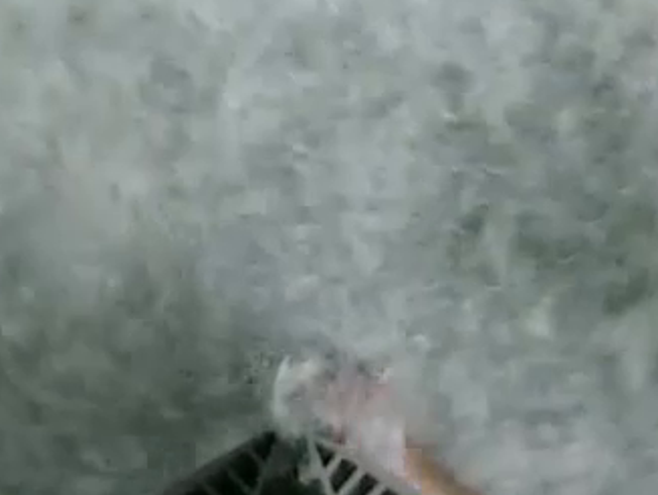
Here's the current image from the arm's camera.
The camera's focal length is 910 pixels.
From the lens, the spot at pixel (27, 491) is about 5.5 inches away.
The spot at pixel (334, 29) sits 6.1 inches from the camera.
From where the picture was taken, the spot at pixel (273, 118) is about 6.0 inches away.
